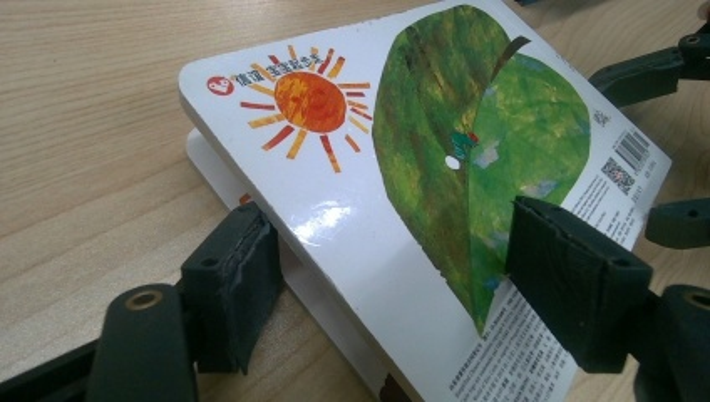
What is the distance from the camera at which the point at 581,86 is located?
0.17 meters

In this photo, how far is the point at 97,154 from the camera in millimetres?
109

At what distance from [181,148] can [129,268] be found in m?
0.04

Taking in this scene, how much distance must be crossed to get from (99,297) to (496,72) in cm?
15.7

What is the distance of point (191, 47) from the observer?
0.14 meters

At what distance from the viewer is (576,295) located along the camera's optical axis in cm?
7.1

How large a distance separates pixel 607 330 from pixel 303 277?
0.220 feet

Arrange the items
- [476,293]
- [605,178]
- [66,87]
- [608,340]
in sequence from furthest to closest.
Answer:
[605,178] > [66,87] > [476,293] > [608,340]

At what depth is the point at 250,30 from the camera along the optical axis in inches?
5.92

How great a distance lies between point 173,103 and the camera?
125mm

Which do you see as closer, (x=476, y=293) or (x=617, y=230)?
(x=476, y=293)

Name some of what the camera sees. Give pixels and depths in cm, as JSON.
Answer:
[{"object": "board book", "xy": [436, 168], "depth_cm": 9.9}, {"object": "glossy book", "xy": [335, 218], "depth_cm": 8.1}]

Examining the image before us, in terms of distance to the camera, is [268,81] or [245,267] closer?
[245,267]

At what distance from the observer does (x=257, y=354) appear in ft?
0.33

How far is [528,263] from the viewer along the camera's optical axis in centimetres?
8.5

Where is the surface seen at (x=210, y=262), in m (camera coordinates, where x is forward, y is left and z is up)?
(0.065, 0.026, -0.011)

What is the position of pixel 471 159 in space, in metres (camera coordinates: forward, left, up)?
(0.106, -0.034, 0.012)

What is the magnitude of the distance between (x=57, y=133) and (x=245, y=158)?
0.07 metres
